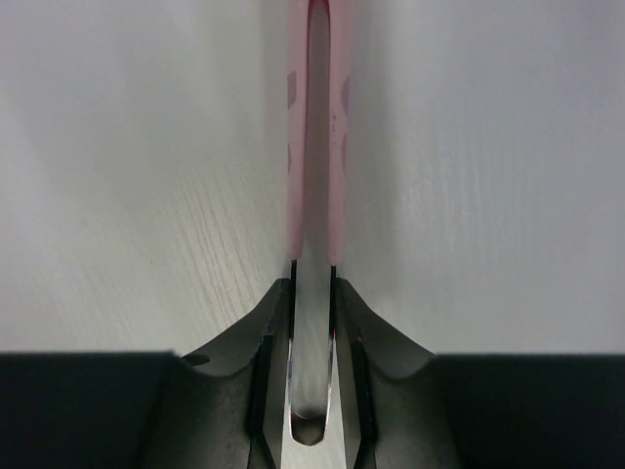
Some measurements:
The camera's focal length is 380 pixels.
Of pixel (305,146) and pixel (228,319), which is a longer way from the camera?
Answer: pixel (228,319)
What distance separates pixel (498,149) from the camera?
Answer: approximately 0.133 m
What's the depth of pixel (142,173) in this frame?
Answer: approximately 0.137 m
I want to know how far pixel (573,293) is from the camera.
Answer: approximately 0.148 m
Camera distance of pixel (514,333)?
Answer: approximately 0.154 m
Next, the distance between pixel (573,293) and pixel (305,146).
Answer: approximately 0.119 m
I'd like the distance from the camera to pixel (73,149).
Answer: approximately 0.136 m
